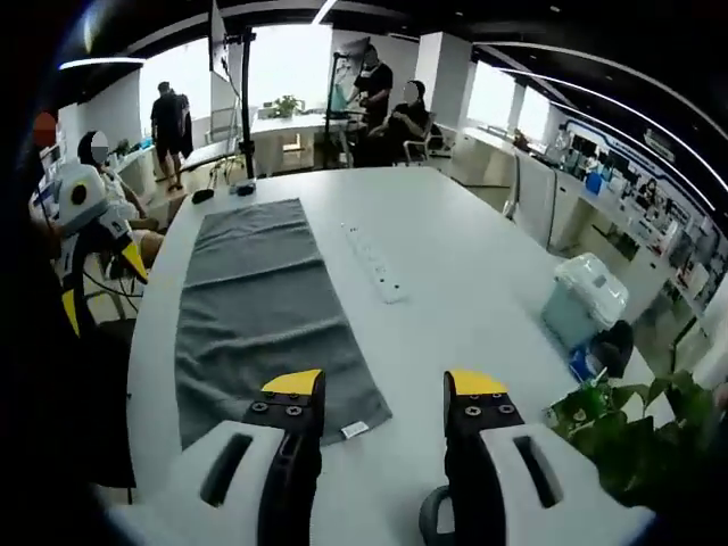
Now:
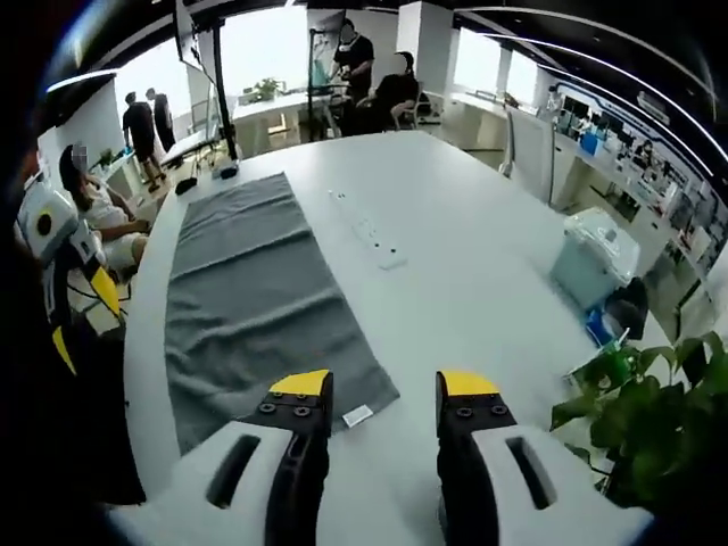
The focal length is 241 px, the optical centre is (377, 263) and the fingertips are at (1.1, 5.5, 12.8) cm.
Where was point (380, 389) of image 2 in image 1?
[376, 408]
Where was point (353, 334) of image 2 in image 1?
[355, 359]
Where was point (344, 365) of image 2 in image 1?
[345, 385]
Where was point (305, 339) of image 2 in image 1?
[312, 359]
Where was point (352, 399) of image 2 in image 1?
[350, 415]
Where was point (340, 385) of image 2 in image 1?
[341, 402]
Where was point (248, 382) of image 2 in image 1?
[255, 392]
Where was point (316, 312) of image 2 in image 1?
[324, 336]
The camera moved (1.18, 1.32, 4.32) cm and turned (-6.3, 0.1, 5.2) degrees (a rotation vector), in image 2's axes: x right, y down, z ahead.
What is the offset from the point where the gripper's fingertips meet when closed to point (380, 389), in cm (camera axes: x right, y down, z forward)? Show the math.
Match in image 1: (376, 408)
Lens distortion: too large to triangulate
Estimated depth ≈ 27.6 cm
Right of the camera ≈ 0.3 cm
Down from the camera ≈ 16.0 cm
Offset = (right, down, depth) - fingertips = (0.3, 16.0, 27.6) - (1.1, 5.5, 12.8) = (-0.8, 10.5, 14.8) cm
Would the fingertips close on that exact spot? no
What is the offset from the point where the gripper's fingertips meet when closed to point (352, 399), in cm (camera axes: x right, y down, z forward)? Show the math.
Match in image 1: (350, 415)
Lens distortion: too large to triangulate
Estimated depth ≈ 26.5 cm
Right of the camera ≈ -3.2 cm
Down from the camera ≈ 17.1 cm
Offset = (right, down, depth) - fingertips = (-3.2, 17.1, 26.5) - (1.1, 5.5, 12.8) = (-4.3, 11.6, 13.7) cm
Would the fingertips close on that exact spot? no
